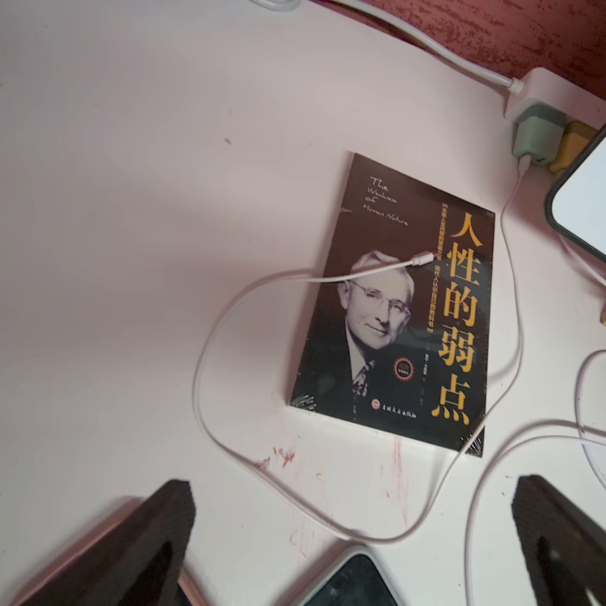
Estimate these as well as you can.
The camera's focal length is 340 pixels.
- Please say if the green adapter at (536, 139) is on the left or right of the tool.
[1] left [2] right
- [2] right
- In the wrist-mounted camera's picture, how far above or below the tool's aim does the green adapter at (536, 139) appear?
[1] up: 68 millimetres [2] down: 68 millimetres
- [1] up: 68 millimetres
- How far is the book at (397, 336) beyond where the jaws currently end, along the gripper axis?
[1] 154 millimetres [2] 284 millimetres
- [1] 154 millimetres
- Sideways, where's the book at (397, 336) compared to the fingertips?
[1] right: 32 millimetres [2] left: 32 millimetres
- [1] right: 32 millimetres
- Q: how far are the fingertips from the stiff plug at (422, 258)?
[1] 116 millimetres [2] 36 millimetres [3] 206 millimetres [4] 65 millimetres
- [3] 206 millimetres
